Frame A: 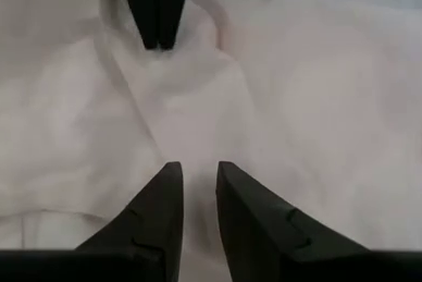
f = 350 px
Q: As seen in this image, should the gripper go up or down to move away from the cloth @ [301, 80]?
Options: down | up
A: down
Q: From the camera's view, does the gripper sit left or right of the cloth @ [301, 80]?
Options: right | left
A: left
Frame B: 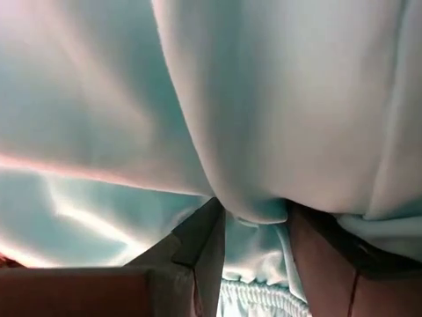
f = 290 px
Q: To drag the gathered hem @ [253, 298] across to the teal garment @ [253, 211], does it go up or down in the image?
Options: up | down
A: up
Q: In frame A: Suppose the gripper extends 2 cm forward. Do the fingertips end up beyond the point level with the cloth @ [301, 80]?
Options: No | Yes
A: No
